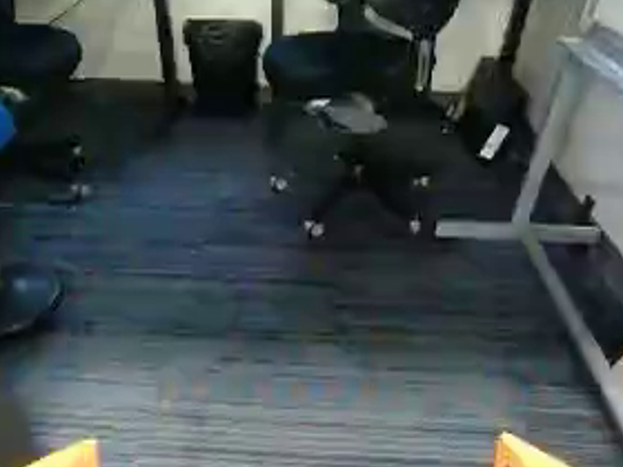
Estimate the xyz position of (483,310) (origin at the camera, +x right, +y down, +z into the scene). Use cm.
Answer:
(50.9, 23.3, 159.9)

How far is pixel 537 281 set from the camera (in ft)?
5.708

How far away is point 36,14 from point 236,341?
2359mm

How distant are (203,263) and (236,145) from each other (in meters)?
0.946

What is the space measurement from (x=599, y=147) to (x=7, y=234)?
2062 millimetres

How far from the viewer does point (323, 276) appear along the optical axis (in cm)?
170.1

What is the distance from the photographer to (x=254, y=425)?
1187mm

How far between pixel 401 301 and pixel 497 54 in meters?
1.790

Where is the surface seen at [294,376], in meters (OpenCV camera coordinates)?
(-0.044, 0.368, 1.325)

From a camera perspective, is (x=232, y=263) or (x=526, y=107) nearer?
(x=232, y=263)

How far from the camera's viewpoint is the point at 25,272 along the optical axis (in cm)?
150.3

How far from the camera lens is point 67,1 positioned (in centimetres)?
285.5

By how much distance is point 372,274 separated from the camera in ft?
5.652

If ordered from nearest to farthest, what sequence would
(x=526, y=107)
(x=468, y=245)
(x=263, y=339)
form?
(x=263, y=339) → (x=468, y=245) → (x=526, y=107)

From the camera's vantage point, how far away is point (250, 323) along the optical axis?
4.913ft

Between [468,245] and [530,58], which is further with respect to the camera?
[530,58]

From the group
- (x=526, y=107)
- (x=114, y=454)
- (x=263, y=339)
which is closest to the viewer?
(x=114, y=454)

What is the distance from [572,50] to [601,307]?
2.385ft

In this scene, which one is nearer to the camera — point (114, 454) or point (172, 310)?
point (114, 454)

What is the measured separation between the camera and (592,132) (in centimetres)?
201.5

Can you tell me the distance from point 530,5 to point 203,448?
2497 mm

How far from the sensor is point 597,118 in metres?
1.993

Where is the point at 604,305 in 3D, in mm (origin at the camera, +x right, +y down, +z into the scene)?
(879, 224, 1641)
